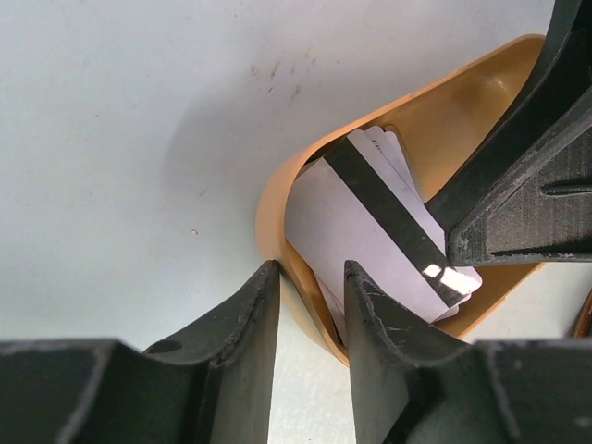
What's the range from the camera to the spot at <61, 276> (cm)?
15.3 cm

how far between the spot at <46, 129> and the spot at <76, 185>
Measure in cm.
2.3 cm

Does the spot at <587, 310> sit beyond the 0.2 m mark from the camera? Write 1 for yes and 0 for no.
1

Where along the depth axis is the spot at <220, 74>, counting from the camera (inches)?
7.0 in

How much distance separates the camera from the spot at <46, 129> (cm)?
15.4 cm

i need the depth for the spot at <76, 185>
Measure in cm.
15.6 cm

